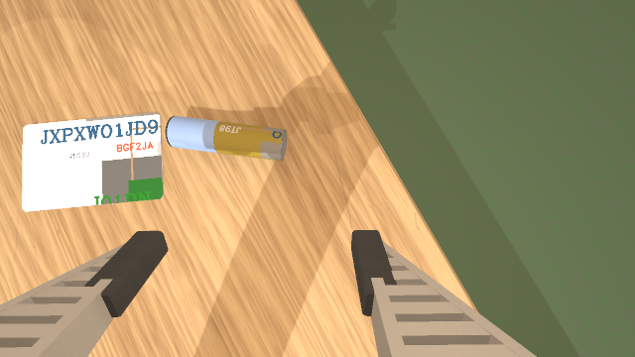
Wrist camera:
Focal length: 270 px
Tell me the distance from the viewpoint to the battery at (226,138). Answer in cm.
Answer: Relative to the camera, the battery at (226,138) sits at a depth of 15 cm.
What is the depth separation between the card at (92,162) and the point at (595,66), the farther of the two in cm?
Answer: From the camera, the point at (595,66) is more distant than the card at (92,162) by 64 cm.
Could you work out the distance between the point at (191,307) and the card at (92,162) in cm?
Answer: The point at (191,307) and the card at (92,162) sit about 11 cm from each other.
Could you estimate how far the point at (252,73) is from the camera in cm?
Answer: From the viewpoint of this photo, the point at (252,73) is 17 cm away.
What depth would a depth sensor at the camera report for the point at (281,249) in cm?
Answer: From where the picture was taken, the point at (281,249) is about 16 cm away.
